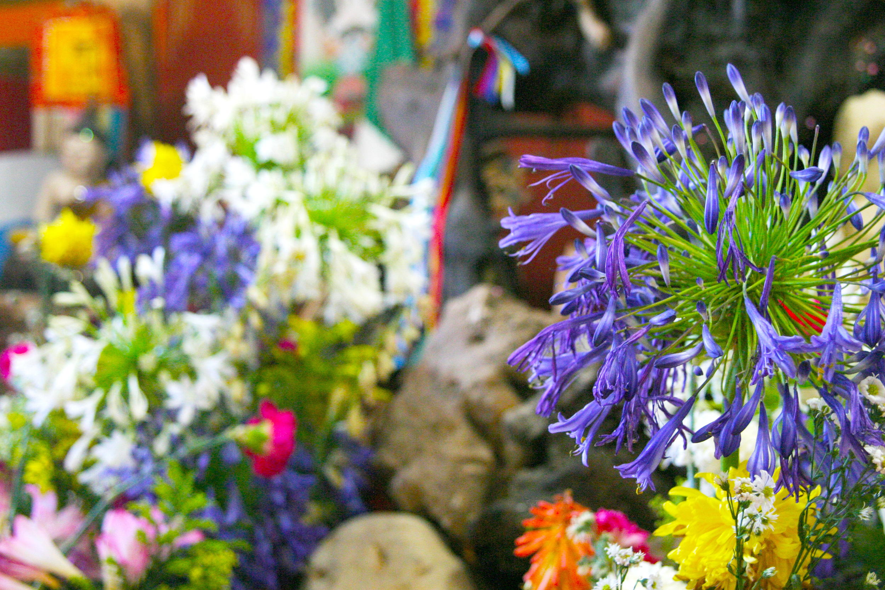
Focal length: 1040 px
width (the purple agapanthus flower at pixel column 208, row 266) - 12.9 cm
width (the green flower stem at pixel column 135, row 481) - 0.6 cm
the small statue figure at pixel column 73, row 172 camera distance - 182.3 cm
